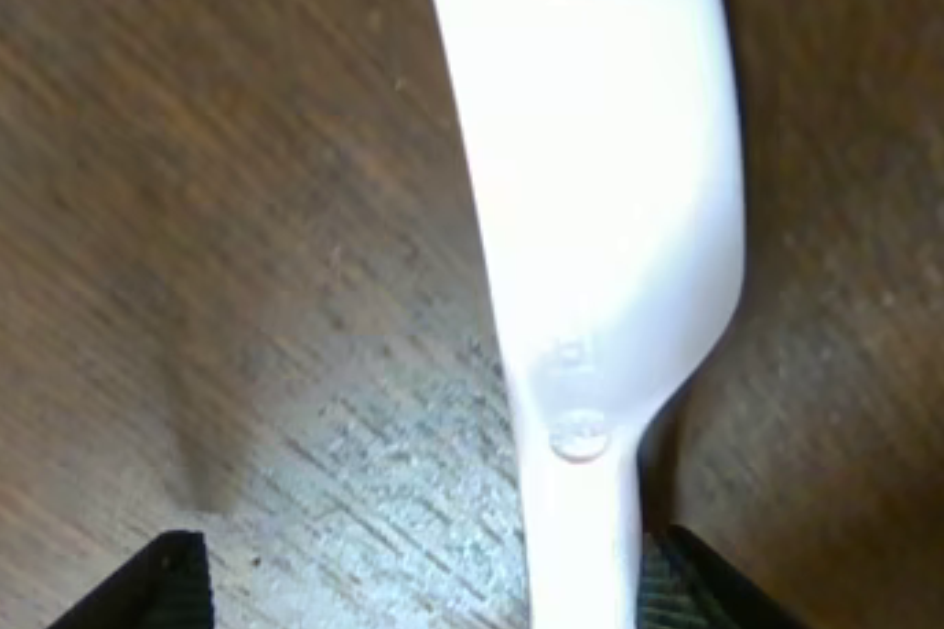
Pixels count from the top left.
jaws-to-white plastic utensil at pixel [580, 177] translation = 1.3 centimeters right, 4.5 centimeters up, 0.0 centimeters forward.
